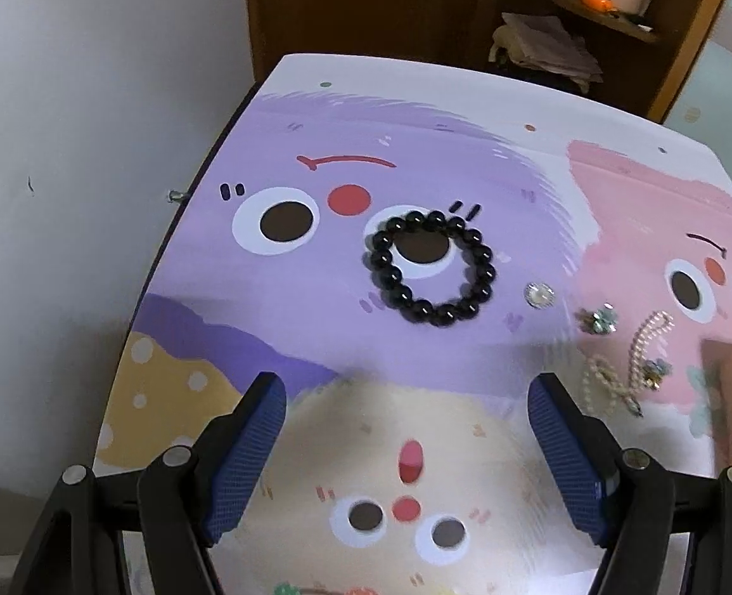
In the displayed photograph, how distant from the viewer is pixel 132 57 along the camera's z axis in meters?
0.66

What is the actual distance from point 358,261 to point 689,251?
12.86 inches

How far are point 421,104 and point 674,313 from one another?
12.67 inches

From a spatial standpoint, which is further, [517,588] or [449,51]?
[449,51]

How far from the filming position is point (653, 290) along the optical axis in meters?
0.26

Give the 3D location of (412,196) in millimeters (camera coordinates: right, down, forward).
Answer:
(37, -80, 302)

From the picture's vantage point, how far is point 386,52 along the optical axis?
130.5 cm

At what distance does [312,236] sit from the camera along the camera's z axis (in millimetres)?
279

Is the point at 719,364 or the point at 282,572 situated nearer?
the point at 282,572

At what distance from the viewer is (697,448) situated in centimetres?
19.2

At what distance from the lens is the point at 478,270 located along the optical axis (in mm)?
259

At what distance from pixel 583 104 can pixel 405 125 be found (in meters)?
0.27

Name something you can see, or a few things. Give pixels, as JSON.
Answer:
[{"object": "black bead bracelet", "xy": [435, 267]}]

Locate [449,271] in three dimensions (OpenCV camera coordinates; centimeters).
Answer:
(5.8, -1.8, 26.6)

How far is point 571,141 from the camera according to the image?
361 millimetres

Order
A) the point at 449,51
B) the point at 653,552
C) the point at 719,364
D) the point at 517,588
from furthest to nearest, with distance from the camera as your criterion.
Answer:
the point at 449,51
the point at 719,364
the point at 517,588
the point at 653,552

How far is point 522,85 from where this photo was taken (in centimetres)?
41.6

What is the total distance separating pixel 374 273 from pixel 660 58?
3.098 feet
